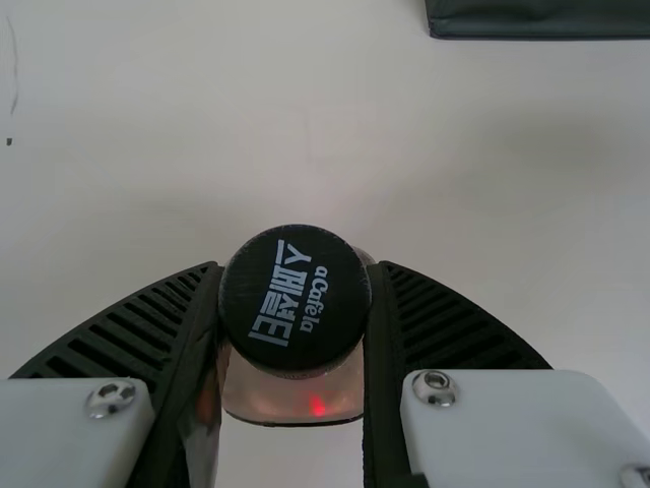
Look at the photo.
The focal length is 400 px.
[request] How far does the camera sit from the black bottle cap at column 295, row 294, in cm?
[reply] 10.1
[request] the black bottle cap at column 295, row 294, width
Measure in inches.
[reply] 1.5
